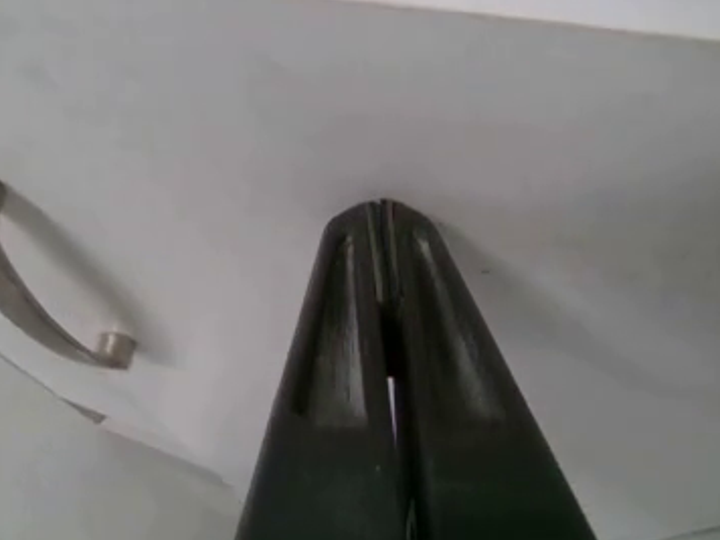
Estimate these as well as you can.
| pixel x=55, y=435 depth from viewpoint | 82.5 cm |
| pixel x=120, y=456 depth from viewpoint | 82.1 cm |
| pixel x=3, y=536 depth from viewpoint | 76.6 cm |
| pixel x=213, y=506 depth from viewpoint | 82.4 cm |
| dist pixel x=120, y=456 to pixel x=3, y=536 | 15.7 cm |
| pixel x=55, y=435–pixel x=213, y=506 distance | 22.1 cm |
